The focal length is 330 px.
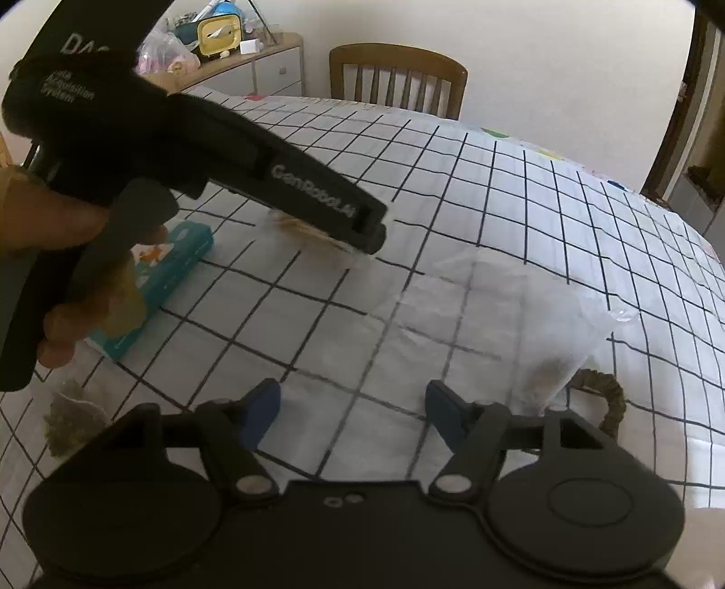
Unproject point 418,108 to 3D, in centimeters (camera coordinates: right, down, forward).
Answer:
(19.1, -61.1, 88.6)

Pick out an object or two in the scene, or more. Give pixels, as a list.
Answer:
- clear bag [512, 317]

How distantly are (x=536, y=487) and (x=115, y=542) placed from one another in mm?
75

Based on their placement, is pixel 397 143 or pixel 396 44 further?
pixel 396 44

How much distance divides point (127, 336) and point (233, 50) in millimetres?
1040

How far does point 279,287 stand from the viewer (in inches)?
8.15

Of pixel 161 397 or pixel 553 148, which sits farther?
pixel 553 148

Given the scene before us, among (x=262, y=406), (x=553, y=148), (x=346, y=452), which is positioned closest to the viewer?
(x=262, y=406)

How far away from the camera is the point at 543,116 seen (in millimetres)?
828

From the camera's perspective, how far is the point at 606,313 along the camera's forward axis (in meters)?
0.198

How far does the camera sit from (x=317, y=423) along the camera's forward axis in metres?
0.153

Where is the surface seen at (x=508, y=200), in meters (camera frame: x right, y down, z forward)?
(0.142, -0.101, 0.279)

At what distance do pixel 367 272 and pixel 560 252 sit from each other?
0.534ft

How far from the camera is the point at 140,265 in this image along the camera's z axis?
0.188 m

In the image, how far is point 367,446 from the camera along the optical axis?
0.147m

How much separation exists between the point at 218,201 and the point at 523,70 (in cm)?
101.2

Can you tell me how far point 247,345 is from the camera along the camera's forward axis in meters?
0.180

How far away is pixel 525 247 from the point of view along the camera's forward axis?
0.238 metres
